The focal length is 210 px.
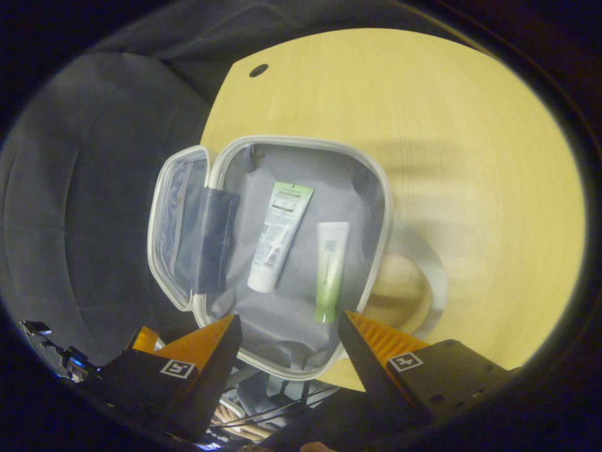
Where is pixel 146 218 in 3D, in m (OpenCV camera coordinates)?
(-0.565, -0.038, 0.578)

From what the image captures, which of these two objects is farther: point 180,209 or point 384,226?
point 180,209

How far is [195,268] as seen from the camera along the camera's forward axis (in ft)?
0.76

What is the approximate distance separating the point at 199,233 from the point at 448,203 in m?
0.29

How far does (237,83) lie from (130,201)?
0.57m

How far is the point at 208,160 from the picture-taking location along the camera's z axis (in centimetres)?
23.4

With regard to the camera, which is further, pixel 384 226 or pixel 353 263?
pixel 353 263

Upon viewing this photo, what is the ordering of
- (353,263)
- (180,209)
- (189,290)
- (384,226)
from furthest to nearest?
1. (180,209)
2. (189,290)
3. (353,263)
4. (384,226)

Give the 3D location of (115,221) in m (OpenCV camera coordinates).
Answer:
(-0.637, -0.025, 0.472)

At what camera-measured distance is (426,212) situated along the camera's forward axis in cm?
17.4

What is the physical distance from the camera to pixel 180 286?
29.2 cm

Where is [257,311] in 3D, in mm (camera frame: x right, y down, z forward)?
(-61, 139, 261)

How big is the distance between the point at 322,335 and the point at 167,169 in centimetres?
42.0

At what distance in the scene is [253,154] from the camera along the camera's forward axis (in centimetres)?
24.2

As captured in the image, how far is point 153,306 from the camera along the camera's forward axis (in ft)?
1.95

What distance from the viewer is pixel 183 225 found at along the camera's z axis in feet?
1.03

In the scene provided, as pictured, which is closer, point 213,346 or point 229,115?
point 213,346

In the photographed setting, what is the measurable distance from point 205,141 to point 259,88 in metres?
0.18

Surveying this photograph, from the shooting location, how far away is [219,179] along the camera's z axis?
0.23 metres

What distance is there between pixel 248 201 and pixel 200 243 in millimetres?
92

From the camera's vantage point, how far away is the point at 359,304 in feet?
0.45

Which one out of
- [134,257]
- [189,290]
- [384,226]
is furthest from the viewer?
[134,257]

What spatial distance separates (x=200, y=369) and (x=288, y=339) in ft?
0.63
